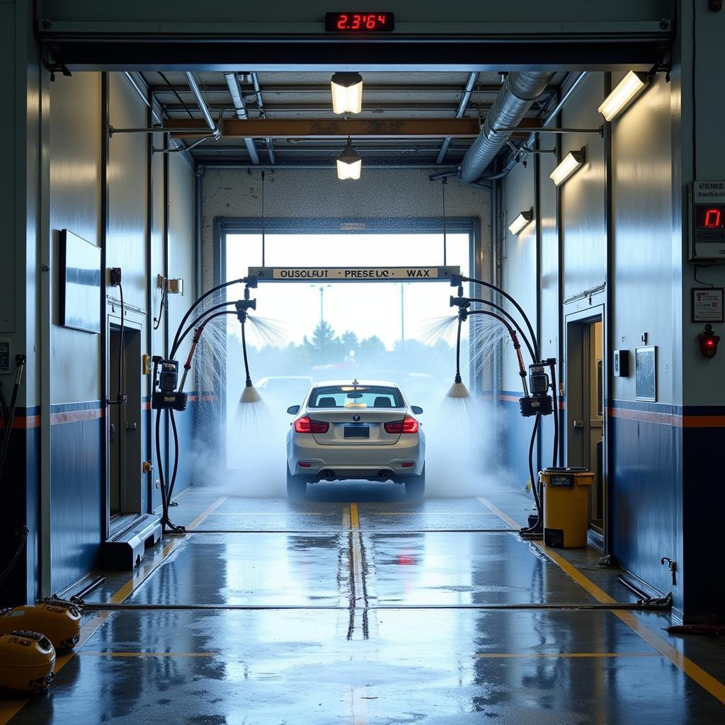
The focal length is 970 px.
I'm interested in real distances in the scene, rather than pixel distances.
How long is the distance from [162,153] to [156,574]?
21.8 ft

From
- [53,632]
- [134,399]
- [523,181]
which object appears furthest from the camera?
[523,181]

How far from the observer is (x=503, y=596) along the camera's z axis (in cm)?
725

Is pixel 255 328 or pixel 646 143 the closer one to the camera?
pixel 646 143

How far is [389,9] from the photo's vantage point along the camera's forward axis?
683 centimetres

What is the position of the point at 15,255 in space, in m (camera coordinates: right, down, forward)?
(-2.33, -0.72, 6.50)

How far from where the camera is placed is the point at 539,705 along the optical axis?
481cm

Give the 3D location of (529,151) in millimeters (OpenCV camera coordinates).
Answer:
(2036, -2561, 11773)

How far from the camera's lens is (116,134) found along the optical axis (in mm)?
9820

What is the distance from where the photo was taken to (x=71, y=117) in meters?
7.89

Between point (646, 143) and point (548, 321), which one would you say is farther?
point (548, 321)

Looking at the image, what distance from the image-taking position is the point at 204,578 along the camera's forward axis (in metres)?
7.88

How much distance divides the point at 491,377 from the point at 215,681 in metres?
11.8

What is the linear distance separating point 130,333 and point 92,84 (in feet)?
9.96

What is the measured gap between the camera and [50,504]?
682 centimetres

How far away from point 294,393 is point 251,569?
13.5 metres

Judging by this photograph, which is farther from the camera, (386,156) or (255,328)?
(386,156)

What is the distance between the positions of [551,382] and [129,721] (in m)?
7.66

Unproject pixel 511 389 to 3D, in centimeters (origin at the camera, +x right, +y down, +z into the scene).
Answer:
(234, 42, 1520)

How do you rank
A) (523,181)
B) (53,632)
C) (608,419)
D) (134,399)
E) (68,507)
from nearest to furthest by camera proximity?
(53,632)
(68,507)
(608,419)
(134,399)
(523,181)

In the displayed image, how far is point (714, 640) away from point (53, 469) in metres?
4.64

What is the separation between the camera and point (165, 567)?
8.37 m

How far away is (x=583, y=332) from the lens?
1088 centimetres
